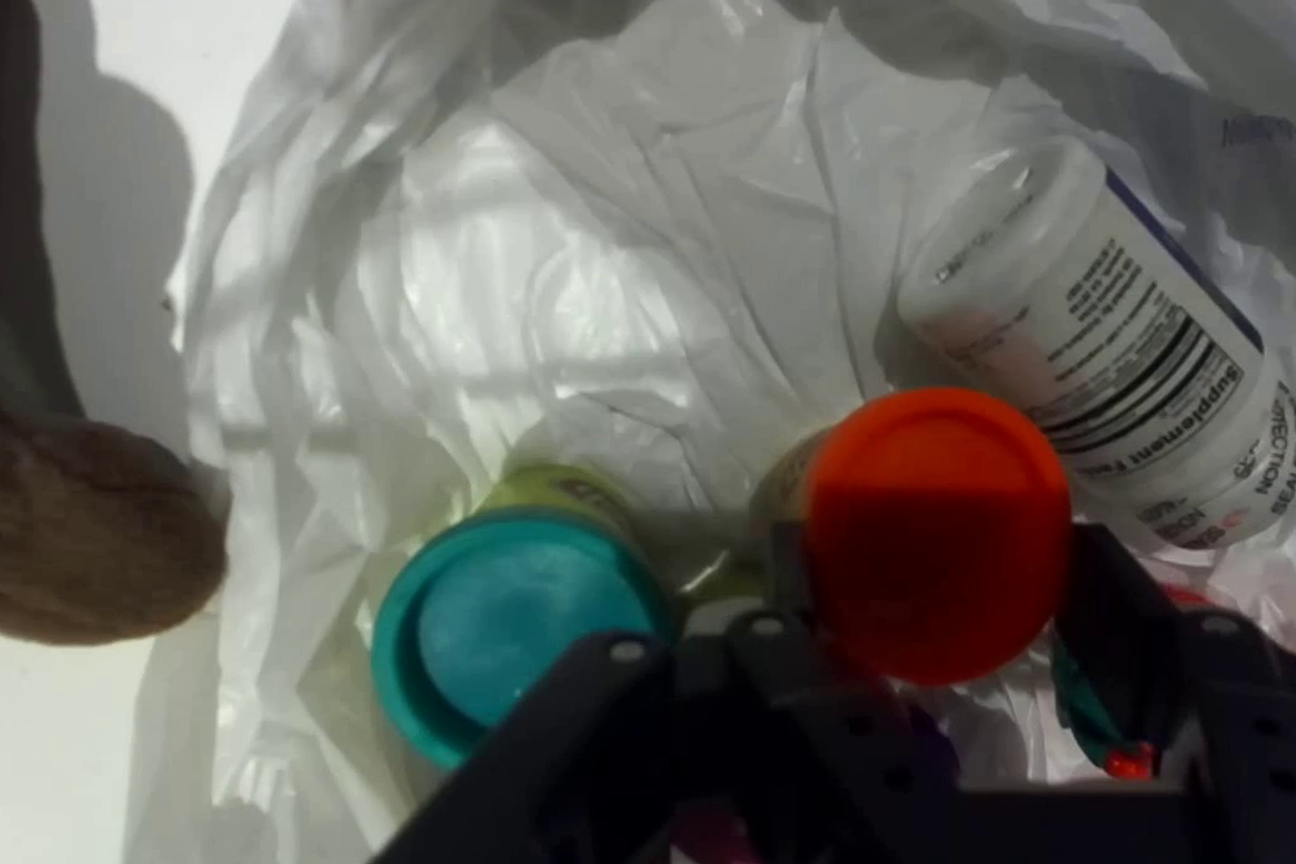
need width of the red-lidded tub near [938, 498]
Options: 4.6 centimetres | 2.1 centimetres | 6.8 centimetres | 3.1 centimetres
4.6 centimetres
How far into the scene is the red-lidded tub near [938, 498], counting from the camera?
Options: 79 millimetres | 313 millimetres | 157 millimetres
157 millimetres
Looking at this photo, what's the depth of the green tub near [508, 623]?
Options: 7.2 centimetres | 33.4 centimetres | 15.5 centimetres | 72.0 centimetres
15.5 centimetres
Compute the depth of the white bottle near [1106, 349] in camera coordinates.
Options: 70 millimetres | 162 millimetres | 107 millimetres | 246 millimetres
162 millimetres
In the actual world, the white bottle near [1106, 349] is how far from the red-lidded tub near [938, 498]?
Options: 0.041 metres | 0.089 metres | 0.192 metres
0.041 metres
